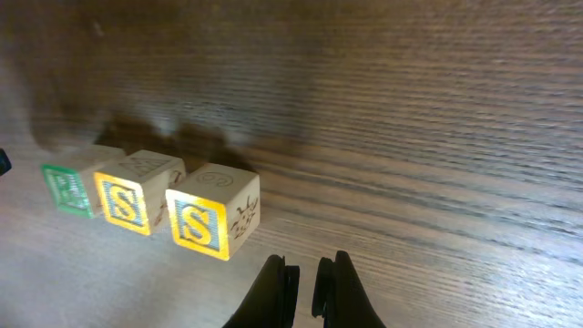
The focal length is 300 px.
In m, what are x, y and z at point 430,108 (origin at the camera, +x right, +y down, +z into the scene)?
(0.051, -0.019, 0.105)

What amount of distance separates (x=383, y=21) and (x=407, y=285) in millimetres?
114

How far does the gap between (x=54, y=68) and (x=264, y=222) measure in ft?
0.50

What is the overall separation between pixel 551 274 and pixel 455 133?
67 millimetres

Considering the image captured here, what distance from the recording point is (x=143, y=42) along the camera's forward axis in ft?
0.46

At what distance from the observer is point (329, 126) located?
12.2 cm

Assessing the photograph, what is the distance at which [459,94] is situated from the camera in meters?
0.10

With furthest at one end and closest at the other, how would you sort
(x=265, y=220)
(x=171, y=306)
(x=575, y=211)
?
(x=171, y=306)
(x=265, y=220)
(x=575, y=211)

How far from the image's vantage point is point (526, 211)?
10.6 centimetres

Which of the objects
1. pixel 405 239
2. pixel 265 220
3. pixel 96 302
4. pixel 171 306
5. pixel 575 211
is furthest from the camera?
pixel 96 302

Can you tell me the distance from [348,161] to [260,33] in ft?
0.21

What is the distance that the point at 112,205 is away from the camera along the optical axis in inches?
5.81

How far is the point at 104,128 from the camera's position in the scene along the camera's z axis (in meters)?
0.17

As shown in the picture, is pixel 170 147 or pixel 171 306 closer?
pixel 170 147

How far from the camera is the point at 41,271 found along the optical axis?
11.50 inches

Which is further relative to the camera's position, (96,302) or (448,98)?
(96,302)

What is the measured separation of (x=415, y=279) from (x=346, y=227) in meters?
0.04

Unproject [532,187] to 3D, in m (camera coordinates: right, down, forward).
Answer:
(0.085, 0.008, 0.102)

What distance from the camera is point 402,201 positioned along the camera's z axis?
0.12 m

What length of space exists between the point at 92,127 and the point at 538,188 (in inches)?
8.72

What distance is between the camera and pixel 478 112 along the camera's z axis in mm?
100

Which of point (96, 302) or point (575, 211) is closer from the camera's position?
point (575, 211)

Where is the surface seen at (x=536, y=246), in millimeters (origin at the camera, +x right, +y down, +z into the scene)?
(92, 31, 109)
